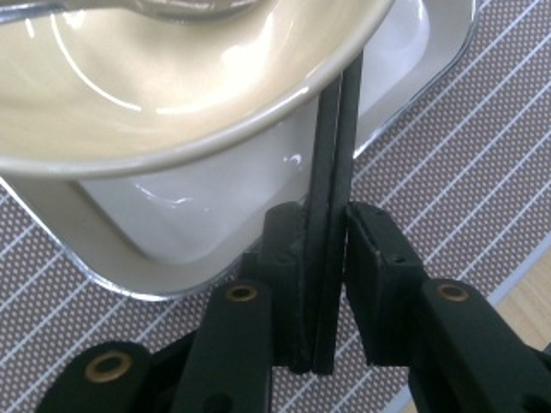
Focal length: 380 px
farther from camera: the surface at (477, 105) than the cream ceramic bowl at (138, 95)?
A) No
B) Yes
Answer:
B) Yes
